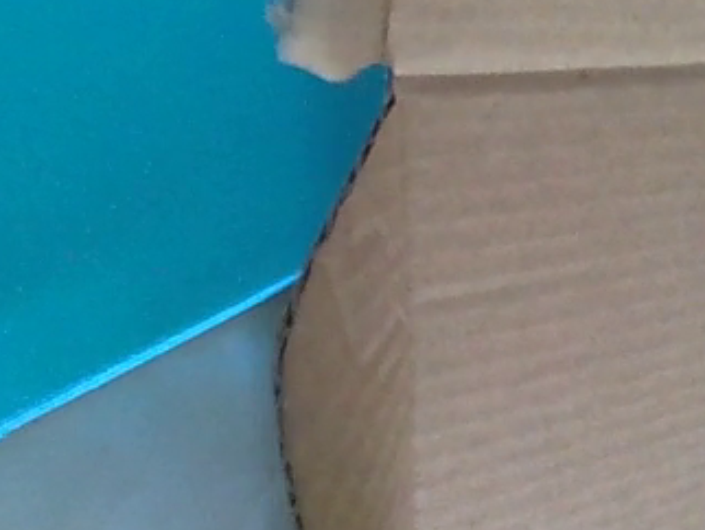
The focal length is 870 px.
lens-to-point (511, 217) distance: 11.1 centimetres.
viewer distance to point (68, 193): 13.0 centimetres.
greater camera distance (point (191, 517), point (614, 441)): Point (191, 517).
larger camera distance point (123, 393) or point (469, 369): Point (123, 393).
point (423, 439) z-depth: 11.1 centimetres.
